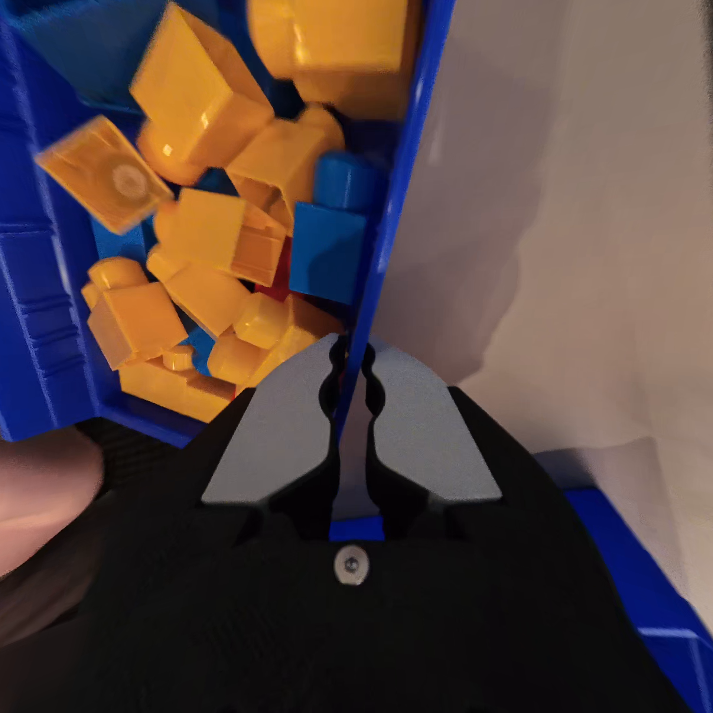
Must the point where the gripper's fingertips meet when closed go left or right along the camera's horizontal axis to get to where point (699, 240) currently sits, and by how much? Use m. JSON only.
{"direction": "right", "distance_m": 0.171}

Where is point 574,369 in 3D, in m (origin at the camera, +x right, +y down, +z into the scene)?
(0.138, 0.008, 0.189)

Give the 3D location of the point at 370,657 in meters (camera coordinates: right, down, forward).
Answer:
(0.002, 0.041, 0.041)

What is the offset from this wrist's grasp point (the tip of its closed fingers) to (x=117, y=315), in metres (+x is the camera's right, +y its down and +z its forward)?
(-0.135, -0.017, 0.025)

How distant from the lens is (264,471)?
7.0 centimetres

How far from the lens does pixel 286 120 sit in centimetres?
13.7

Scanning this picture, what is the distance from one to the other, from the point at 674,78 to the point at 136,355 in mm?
297

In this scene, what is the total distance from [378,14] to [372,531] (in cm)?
31.8

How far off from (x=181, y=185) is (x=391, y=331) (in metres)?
0.143

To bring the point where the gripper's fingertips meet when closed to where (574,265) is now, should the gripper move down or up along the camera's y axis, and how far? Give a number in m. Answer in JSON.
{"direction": "up", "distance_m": 0.044}

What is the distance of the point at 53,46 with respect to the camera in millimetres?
101

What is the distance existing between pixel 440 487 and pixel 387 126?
0.159 metres

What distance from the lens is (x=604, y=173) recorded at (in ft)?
0.480

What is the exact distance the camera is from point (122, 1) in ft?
0.317

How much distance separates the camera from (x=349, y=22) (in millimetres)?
95

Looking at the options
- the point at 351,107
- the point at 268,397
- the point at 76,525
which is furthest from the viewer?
the point at 76,525

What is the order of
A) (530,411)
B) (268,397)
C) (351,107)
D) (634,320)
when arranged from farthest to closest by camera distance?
(530,411) → (634,320) → (351,107) → (268,397)

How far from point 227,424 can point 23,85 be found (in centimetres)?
20.4

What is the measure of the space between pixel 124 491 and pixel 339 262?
400 mm

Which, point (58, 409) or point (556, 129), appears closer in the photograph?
point (556, 129)

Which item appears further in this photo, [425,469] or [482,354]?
[482,354]

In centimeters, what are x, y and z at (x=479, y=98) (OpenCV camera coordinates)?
(6.0, -12.6, 14.6)

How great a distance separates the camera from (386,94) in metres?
0.117

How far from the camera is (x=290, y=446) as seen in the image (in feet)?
0.251

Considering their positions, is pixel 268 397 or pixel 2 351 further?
pixel 2 351

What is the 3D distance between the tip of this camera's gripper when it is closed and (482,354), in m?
0.101

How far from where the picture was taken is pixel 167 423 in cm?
23.5
